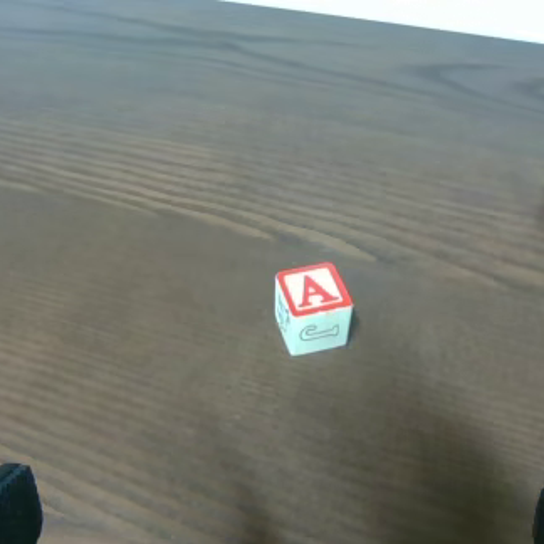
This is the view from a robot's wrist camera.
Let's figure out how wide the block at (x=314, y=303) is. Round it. Roughly 4 centimeters.
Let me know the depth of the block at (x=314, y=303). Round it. That's 25 centimeters.
